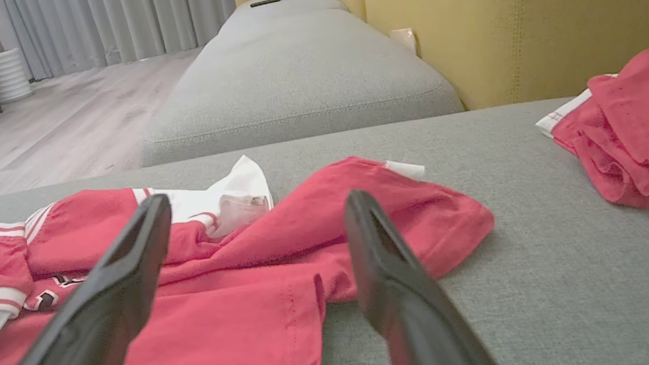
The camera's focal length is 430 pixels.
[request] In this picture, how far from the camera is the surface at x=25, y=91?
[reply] About 3010 mm from the camera.
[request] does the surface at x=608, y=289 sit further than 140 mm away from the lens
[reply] Yes.
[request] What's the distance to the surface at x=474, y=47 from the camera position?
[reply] Roughly 700 mm.
